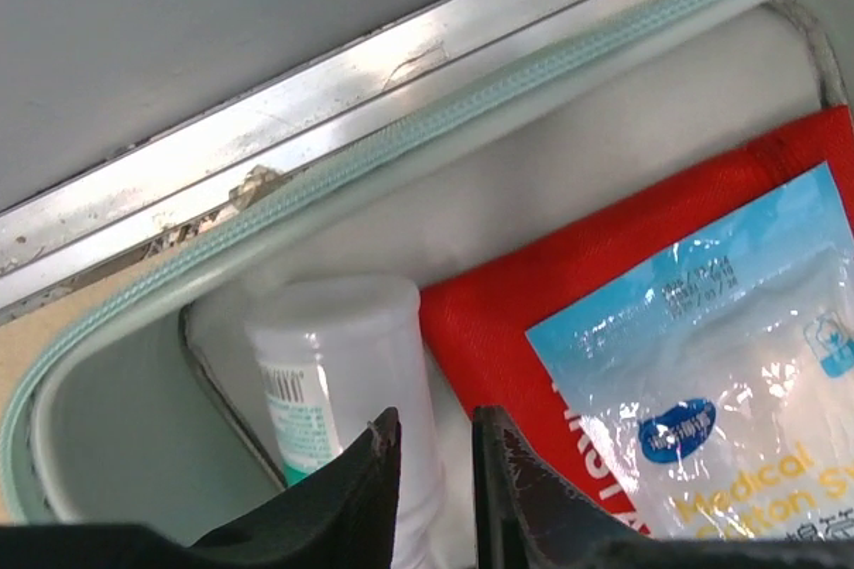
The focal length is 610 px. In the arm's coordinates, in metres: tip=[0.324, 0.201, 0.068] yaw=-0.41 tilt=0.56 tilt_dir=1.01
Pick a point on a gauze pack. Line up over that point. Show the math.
Gauze pack: pixel (717, 362)
Going straight down, the gripper lands at: (441, 367)
Offset right in the image ~ 0.077 m
Offset up in the image ~ 0.007 m
Image right, in the arm's axes = (cos(yaw), sin(yaw)) = (cos(-0.41), sin(-0.41)) = (0.917, -0.399)
Image up, in the arm's axes = (-sin(yaw), cos(yaw)) = (0.399, 0.917)
Move = offset right * image right + offset up * image up = 0.077 * (0.917, -0.399) + 0.007 * (0.399, 0.917) = (0.073, -0.024) m
Target = tip + move = (0.324, 0.201) + (0.073, -0.024) = (0.397, 0.177) m
Length of the move = sqrt(0.073**2 + (-0.024)**2) = 0.077 m
Lined up to begin with (within 0.02 m)? 0.077 >= 0.02, so no
